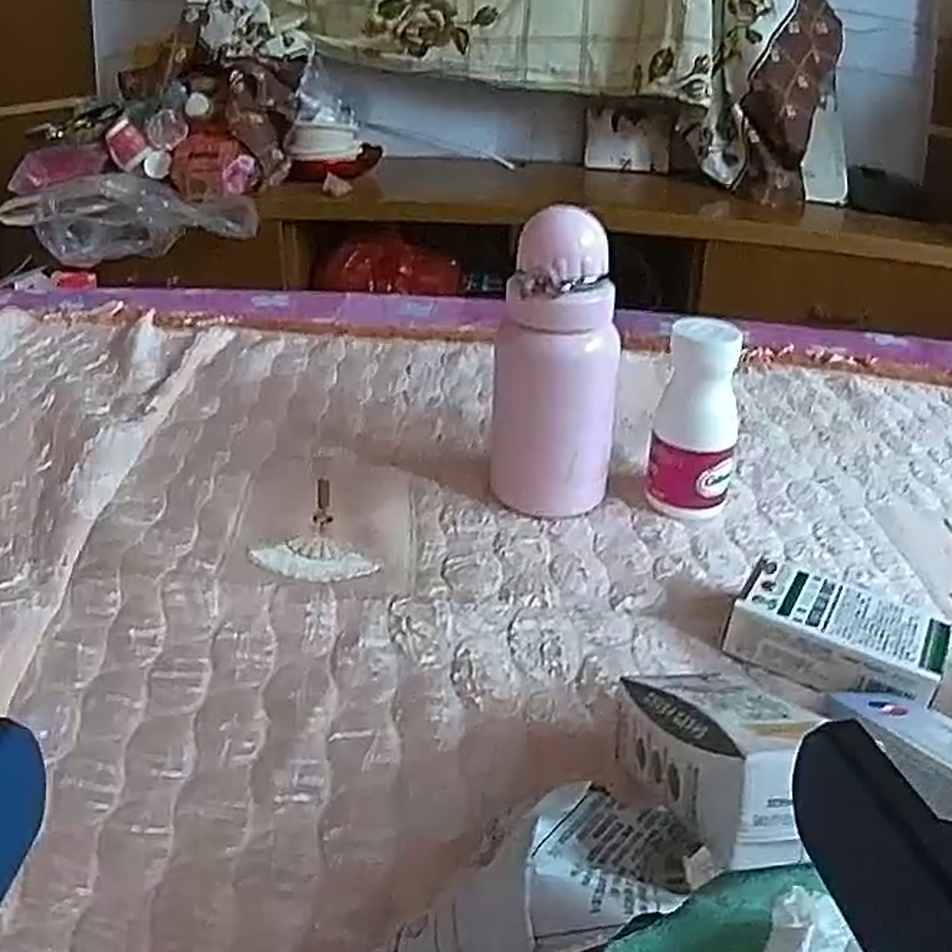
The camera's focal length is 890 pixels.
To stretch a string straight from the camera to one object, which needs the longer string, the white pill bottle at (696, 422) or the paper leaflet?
the white pill bottle

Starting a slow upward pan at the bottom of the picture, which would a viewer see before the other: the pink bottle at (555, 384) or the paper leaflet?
the paper leaflet

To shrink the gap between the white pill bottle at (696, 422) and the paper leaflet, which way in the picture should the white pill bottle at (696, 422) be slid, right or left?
left

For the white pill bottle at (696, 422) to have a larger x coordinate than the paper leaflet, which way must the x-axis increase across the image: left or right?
right

